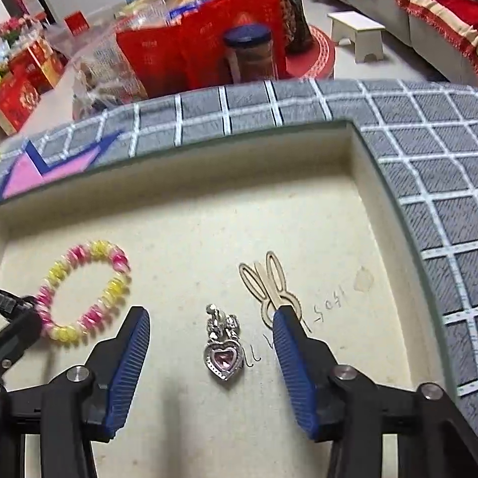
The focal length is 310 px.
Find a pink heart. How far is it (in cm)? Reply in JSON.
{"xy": [223, 355], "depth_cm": 13.7}
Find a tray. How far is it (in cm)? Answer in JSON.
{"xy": [193, 245], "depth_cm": 18.1}
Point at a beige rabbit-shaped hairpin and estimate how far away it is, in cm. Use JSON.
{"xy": [270, 283], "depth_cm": 15.4}
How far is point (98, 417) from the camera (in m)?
0.065
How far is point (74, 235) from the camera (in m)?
0.213
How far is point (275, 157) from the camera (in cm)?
18.5
